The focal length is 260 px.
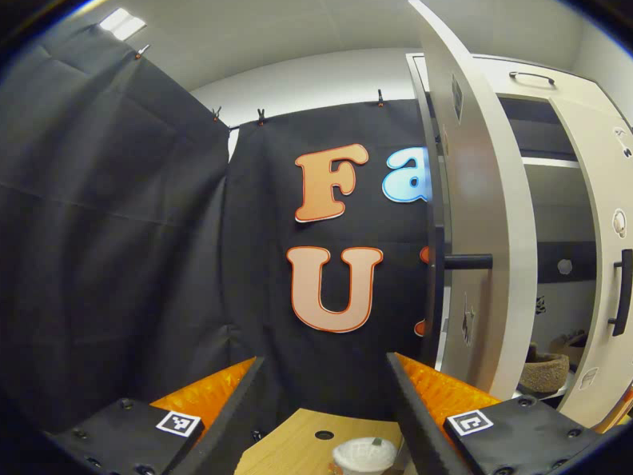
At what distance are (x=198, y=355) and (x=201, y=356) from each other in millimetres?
12

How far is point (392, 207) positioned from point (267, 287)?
557 mm

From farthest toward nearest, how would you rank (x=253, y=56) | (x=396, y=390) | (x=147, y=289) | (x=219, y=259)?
(x=253, y=56), (x=219, y=259), (x=147, y=289), (x=396, y=390)

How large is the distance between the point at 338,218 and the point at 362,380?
2.151ft

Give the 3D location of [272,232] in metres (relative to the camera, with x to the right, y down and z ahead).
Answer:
(-0.164, -0.022, 0.954)

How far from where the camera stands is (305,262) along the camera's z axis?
0.875 meters

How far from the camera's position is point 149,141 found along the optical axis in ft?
2.072

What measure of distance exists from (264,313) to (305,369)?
289mm

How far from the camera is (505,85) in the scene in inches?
11.97

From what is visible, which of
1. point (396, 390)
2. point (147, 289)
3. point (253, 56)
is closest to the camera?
point (396, 390)

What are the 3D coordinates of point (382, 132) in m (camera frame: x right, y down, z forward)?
(0.242, -0.447, 0.861)

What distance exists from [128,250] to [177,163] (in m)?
0.379

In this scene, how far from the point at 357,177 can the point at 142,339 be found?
2.957 feet

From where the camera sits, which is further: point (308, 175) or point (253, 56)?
point (253, 56)

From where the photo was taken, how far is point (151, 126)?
0.629m

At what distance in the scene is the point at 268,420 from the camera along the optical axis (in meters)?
0.805

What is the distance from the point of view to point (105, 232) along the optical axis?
19.42 inches

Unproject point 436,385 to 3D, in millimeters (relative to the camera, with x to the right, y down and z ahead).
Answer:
(59, 82, 96)

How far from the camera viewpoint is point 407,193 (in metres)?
0.792

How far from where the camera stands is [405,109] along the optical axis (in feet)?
2.778

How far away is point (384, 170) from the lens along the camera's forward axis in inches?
32.69

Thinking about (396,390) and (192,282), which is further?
(192,282)

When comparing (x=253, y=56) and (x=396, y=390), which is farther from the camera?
(x=253, y=56)
